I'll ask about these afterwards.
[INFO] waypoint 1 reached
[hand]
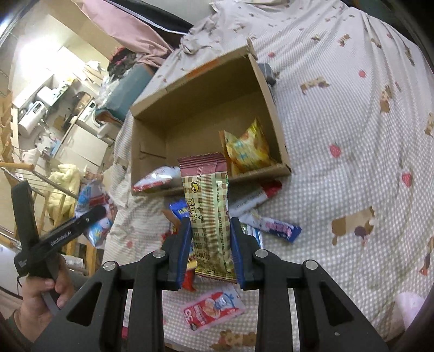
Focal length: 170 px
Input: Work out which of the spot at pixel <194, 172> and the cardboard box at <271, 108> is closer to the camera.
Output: The spot at pixel <194, 172>.
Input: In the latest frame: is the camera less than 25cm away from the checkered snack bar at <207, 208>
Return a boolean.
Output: True
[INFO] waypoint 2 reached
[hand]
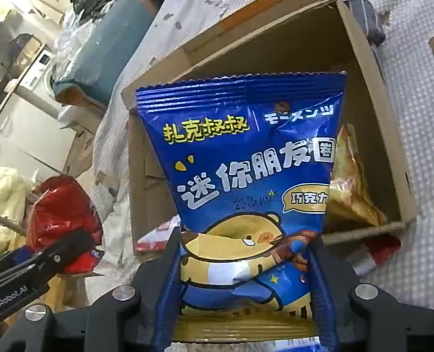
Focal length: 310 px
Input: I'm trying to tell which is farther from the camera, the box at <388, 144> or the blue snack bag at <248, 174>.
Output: The box.
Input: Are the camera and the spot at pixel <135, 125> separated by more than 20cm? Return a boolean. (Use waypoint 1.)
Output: True
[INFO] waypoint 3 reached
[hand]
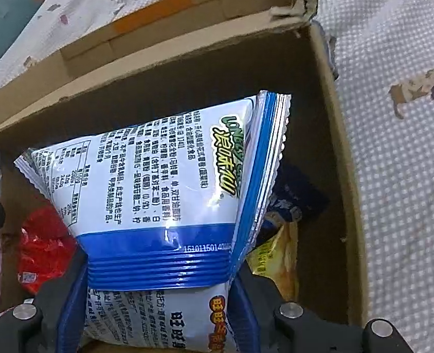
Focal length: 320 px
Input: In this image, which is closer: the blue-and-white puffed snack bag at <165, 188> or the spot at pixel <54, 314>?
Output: The spot at pixel <54, 314>.
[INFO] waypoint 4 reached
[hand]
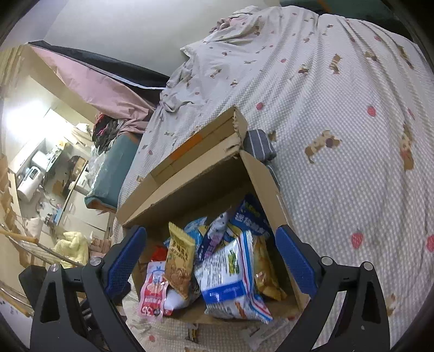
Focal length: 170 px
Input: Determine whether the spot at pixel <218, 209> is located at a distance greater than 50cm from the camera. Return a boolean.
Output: False
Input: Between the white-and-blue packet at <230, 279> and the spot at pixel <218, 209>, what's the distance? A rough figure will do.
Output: 15cm.
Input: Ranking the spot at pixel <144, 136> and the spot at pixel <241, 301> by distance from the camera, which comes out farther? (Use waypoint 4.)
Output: The spot at pixel <144, 136>.
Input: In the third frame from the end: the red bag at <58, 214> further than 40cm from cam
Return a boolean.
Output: False
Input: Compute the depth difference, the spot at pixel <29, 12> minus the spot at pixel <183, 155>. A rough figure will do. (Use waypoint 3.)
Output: 49cm.
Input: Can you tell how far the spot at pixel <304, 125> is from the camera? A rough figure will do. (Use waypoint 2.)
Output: 10cm.
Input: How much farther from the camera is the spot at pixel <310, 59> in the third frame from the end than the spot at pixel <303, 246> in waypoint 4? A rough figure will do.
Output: 21cm.
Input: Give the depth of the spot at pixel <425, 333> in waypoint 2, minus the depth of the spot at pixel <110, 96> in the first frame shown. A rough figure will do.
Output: -46cm.
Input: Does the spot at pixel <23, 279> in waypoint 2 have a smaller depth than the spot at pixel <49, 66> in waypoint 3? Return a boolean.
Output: True
